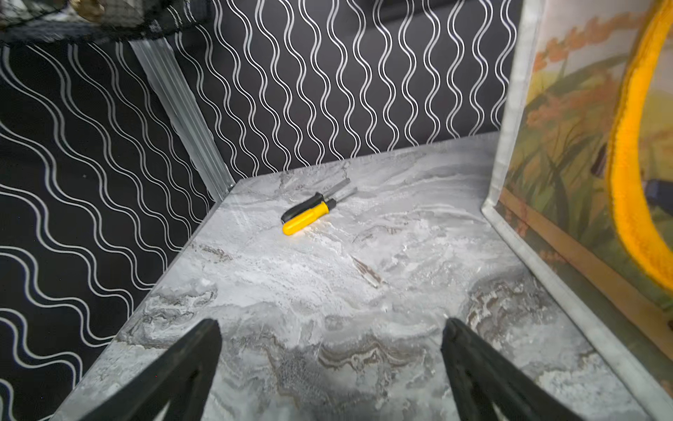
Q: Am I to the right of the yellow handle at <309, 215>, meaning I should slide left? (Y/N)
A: Y
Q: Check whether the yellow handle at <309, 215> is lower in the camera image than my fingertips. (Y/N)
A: N
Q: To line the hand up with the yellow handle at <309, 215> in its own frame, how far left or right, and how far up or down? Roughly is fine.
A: left by 34 millimeters, down by 91 millimeters
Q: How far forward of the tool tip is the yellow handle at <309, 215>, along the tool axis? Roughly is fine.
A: approx. 245 millimeters
